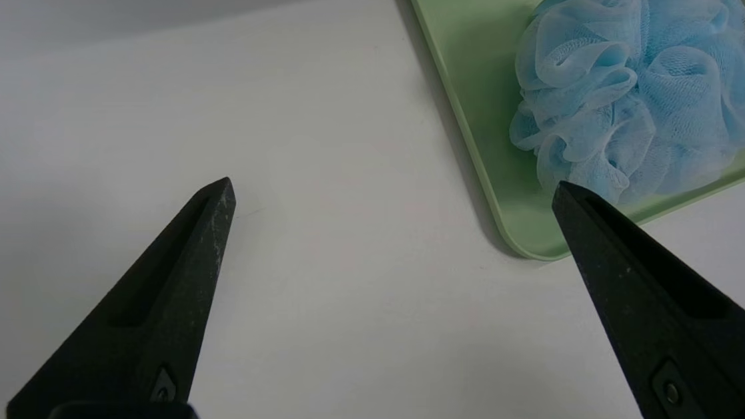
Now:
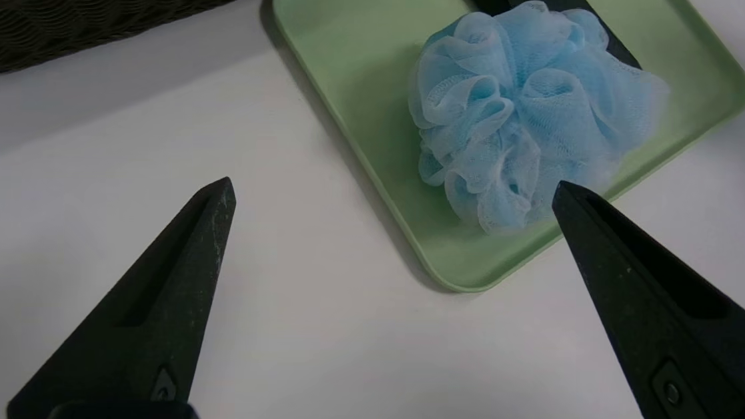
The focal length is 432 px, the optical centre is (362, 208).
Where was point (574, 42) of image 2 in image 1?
[715, 24]
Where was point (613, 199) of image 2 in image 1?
[696, 200]
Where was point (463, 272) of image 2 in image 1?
[533, 239]
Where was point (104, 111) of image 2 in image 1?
[219, 16]
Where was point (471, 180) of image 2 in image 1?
[573, 147]
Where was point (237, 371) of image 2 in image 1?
[307, 285]
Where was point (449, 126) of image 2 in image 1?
[562, 89]
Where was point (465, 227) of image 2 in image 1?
[546, 196]
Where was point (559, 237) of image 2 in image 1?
hidden
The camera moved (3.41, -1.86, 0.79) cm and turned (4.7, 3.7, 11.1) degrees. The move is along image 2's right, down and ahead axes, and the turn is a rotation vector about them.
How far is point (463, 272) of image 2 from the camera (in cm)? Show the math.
In image 1: (533, 239)
Lens distortion: small
Without the rotation = (533, 239) rotated by (-4.7, -3.7, -11.1) degrees = (509, 243)
Parallax in x = 509 - 463 = 46 px
Pixels from centre = 509 - 362 = 147 px
Depth = (focal length * move right - pixels from centre * move ahead) / parallax = (432 * 3.41 - 147 * 0.79) / 46 = (1473.12 - 116.13) / 46 = 1356.99 / 46 = 29.5 cm
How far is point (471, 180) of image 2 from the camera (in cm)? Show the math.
In image 1: (573, 147)
Lens distortion: small
Without the rotation = (573, 147) rotated by (-4.7, -3.7, -11.1) degrees = (526, 149)
Parallax in x = 526 - 471 = 55 px
Pixels from centre = 526 - 362 = 164 px
Depth = (focal length * move right - pixels from centre * move ahead) / parallax = (432 * 3.41 - 164 * 0.79) / 55 = (1473.12 - 129.56) / 55 = 1343.56 / 55 = 24.4 cm
